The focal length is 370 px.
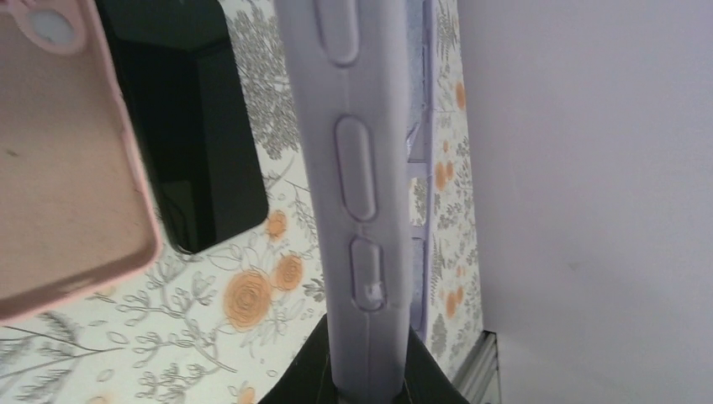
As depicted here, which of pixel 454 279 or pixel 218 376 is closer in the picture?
pixel 218 376

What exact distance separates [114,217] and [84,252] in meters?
0.020

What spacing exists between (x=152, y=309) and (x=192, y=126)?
10.3 centimetres

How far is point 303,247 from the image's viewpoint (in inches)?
11.54

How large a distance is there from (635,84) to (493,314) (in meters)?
0.473

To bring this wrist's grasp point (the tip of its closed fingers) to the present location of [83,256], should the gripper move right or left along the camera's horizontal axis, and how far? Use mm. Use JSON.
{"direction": "left", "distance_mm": 129}

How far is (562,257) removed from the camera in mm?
650

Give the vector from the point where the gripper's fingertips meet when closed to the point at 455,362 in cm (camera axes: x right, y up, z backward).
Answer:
(14.9, -21.6, -46.8)

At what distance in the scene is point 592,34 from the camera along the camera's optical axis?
56.7 centimetres

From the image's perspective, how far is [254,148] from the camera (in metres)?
0.247

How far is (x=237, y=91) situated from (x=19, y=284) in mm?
150

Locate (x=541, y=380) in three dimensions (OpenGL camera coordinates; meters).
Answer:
(0.361, -0.352, -0.710)

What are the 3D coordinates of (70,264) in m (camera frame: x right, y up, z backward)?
(-0.130, -0.029, -0.163)

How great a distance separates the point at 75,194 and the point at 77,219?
12mm

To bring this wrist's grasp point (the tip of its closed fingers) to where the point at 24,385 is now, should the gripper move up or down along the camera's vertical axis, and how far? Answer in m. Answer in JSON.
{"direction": "down", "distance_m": 0.043}

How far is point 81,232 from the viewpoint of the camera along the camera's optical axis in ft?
0.546

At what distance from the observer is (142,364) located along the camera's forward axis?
19.0 cm

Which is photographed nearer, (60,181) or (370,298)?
(370,298)

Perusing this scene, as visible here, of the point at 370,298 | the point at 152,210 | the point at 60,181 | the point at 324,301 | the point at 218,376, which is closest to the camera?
the point at 370,298

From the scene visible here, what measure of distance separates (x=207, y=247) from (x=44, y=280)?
7.7 centimetres

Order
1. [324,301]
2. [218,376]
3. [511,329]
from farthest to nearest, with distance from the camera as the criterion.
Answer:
[511,329] → [324,301] → [218,376]

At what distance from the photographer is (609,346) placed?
2.082ft

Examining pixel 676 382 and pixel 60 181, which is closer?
pixel 60 181

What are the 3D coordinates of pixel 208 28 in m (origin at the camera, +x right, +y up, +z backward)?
(-0.090, 0.104, -0.218)

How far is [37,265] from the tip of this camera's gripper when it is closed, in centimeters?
15.0

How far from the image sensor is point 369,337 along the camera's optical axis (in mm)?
52

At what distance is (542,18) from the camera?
0.599m
